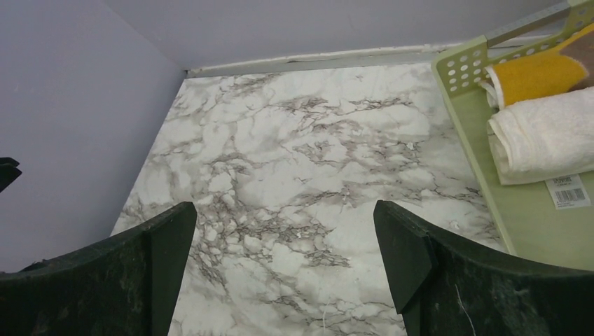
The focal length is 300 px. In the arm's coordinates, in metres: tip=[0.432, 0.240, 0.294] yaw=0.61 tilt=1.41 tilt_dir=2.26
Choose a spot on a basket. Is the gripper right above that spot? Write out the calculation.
Basket: at (547, 234)
Where the gripper would land: (397, 283)
Offset right in the image ≈ 0.162 m
Offset up in the image ≈ 0.034 m
Image right, in the arm's axes = (cos(yaw), sin(yaw)) = (cos(0.61), sin(0.61)) = (0.820, 0.573)
Image up, in the arm's axes = (-sin(yaw), cos(yaw)) = (-0.573, 0.820)
Move = offset right * image right + offset up * image up = 0.162 * (0.820, 0.573) + 0.034 * (-0.573, 0.820) = (0.113, 0.121) m
New position = tip + move = (0.432, 0.240) + (0.113, 0.121) = (0.545, 0.361) m
Distance to move = sqrt(0.113^2 + 0.121^2) = 0.166 m
Lined up (within 0.02 m)? 0.166 >= 0.02, so no
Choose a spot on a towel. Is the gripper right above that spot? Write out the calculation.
Towel: at (539, 131)
Where the gripper would land: (397, 283)
Offset right in the image ≈ 0.174 m
Offset up in the image ≈ 0.119 m
Image right, in the arm's axes = (cos(yaw), sin(yaw)) = (cos(0.61), sin(0.61)) = (0.820, 0.573)
Image up, in the arm's axes = (-sin(yaw), cos(yaw)) = (-0.573, 0.820)
Move = offset right * image right + offset up * image up = 0.174 * (0.820, 0.573) + 0.119 * (-0.573, 0.820) = (0.074, 0.197) m
New position = tip + move = (0.432, 0.240) + (0.074, 0.197) = (0.506, 0.437) m
Distance to move = sqrt(0.074^2 + 0.197^2) = 0.210 m
Lined up (within 0.02 m)? 0.210 >= 0.02, so no
